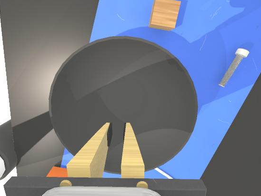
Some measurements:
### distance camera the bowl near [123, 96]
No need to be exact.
25 centimeters

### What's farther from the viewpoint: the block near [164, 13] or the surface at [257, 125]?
The surface at [257, 125]

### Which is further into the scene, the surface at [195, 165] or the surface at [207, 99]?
The surface at [195, 165]

